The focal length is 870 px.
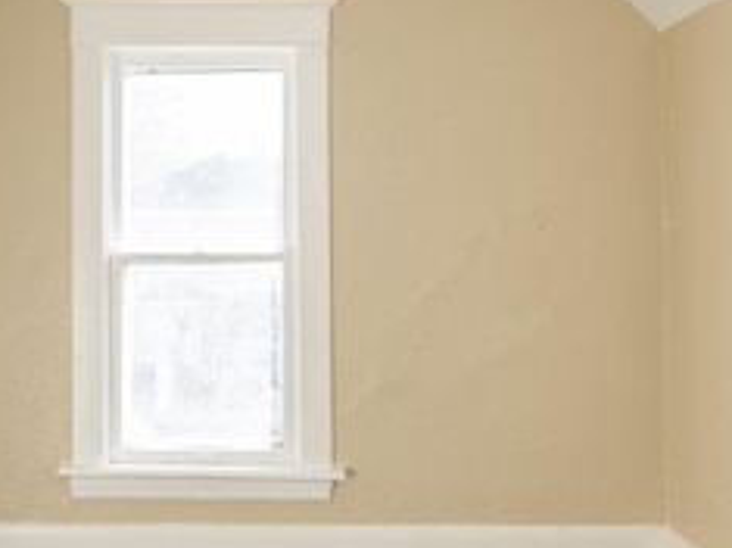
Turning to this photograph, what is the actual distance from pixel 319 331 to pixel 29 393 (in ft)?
3.62

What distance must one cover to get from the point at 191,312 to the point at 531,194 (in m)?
1.34

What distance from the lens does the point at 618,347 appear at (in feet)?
10.9

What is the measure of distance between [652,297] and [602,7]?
1093 mm

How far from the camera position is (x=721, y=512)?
299 cm

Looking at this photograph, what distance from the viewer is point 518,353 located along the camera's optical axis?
3303 millimetres

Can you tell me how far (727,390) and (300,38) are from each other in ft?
6.22

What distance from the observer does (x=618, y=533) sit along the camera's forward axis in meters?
3.34

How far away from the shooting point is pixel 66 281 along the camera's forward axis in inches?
125

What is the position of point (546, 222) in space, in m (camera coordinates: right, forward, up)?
(0.66, 3.29, 0.20)

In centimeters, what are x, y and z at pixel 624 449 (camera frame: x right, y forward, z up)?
(95, 335, -65)

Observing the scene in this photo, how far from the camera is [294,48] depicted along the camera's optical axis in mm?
3184

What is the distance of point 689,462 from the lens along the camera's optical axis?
3.20m

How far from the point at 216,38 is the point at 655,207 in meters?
1.75

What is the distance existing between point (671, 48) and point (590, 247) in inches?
30.9

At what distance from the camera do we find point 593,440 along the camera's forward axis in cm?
333

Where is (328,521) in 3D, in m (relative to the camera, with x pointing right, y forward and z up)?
(-0.15, 3.26, -0.91)

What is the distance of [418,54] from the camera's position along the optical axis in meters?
3.23
